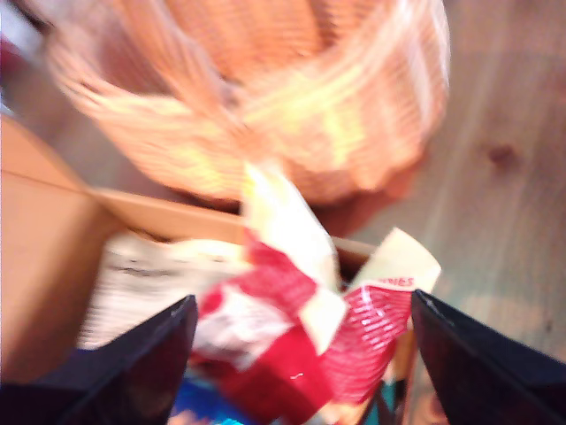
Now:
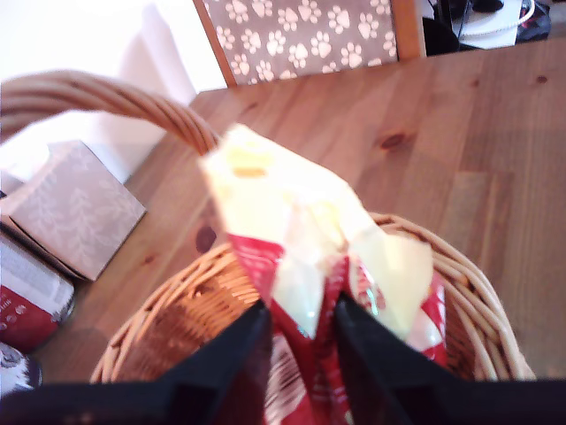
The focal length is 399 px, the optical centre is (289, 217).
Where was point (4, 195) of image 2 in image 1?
out of view
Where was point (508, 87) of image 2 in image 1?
out of view
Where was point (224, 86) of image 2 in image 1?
out of view
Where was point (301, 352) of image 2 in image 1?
moved
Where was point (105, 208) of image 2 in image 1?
out of view
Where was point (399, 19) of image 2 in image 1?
out of view
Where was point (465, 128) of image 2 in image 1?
out of view
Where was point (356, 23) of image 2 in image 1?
out of view
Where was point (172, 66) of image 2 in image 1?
out of view
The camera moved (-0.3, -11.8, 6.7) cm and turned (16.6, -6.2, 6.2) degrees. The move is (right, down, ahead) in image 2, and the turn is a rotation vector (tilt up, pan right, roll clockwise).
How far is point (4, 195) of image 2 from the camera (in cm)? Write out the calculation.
Same point in image 1: out of view, so can't triangulate
Depth by eye ≈ 41.7 cm
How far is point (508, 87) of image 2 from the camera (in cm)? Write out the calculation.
Same point in image 1: out of view, so can't triangulate
Depth by eye ≈ 40.9 cm
